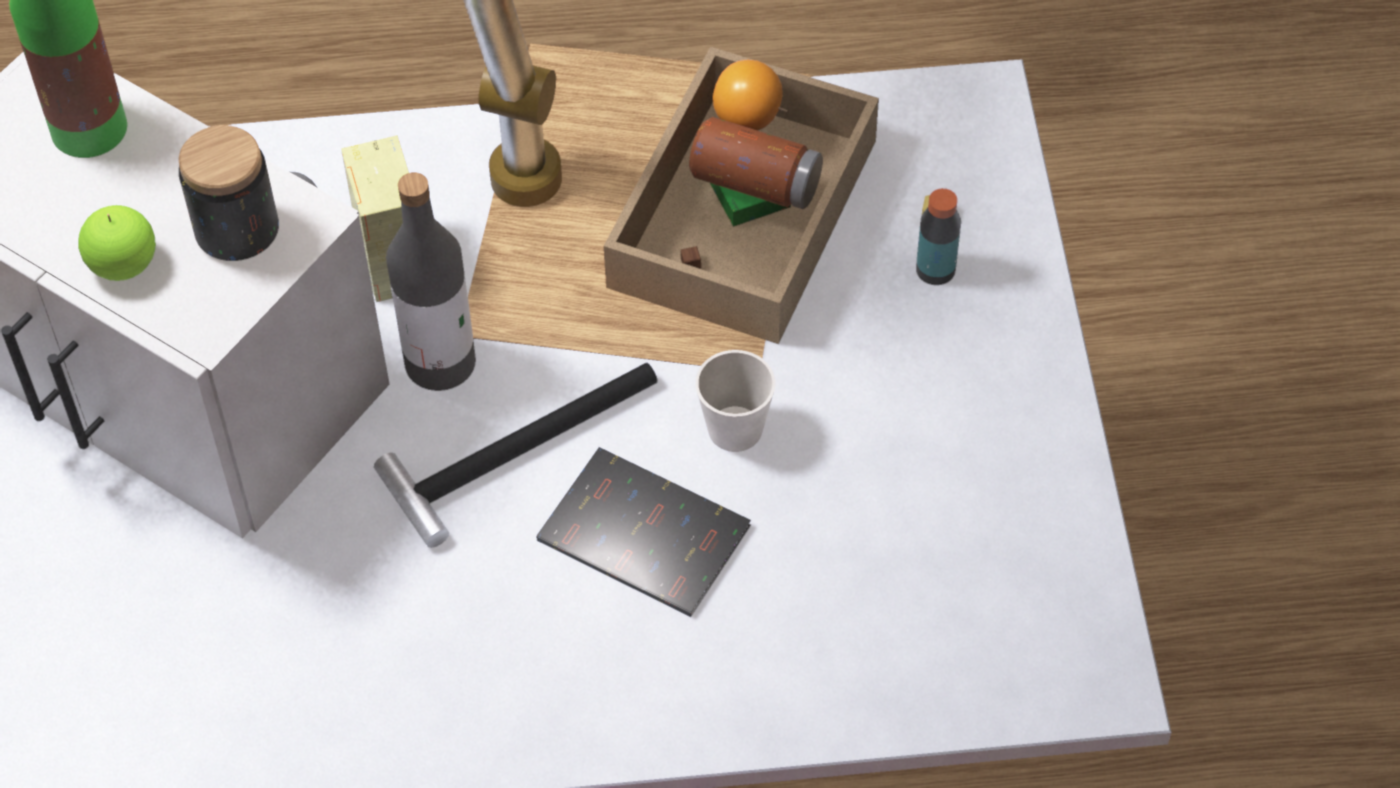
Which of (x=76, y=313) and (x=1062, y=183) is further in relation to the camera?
(x=1062, y=183)

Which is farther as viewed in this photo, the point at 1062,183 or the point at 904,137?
the point at 1062,183

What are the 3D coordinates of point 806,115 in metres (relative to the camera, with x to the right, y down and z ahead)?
(0.119, -0.312, 3.034)

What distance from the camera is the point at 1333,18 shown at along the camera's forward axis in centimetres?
413.8

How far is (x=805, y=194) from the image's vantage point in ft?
9.540

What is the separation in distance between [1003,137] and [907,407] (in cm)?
38.4

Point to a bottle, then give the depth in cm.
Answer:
[939, 238], 285.9 cm

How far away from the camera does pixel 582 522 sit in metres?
2.752

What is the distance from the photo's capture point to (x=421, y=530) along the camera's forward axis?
8.974ft

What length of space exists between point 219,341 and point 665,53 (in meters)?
1.686

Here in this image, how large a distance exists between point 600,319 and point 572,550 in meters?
0.294

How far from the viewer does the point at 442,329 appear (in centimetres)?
276.8

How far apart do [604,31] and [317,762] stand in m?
1.785

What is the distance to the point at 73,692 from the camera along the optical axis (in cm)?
265.9

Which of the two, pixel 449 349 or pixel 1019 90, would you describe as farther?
pixel 1019 90

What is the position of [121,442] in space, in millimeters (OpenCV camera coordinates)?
(-589, 49, 2760)

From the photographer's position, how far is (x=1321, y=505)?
3.650 m

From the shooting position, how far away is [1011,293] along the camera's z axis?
9.584 ft
